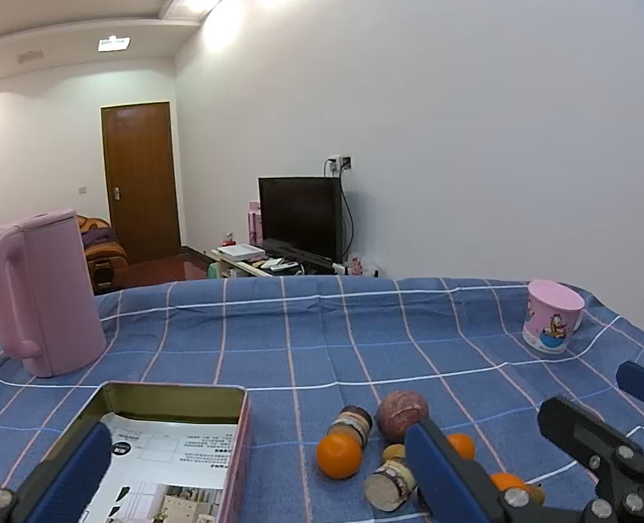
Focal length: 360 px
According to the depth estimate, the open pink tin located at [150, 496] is 0.2 m from the camera.
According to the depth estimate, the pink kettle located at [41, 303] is 0.3 m from the camera.
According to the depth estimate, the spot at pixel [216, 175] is 3.3 m from the camera.
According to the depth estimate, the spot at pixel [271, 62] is 2.2 m from the camera.
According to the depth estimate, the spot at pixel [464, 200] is 1.3 m from the camera.
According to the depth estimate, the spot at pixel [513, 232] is 1.2 m from the camera.
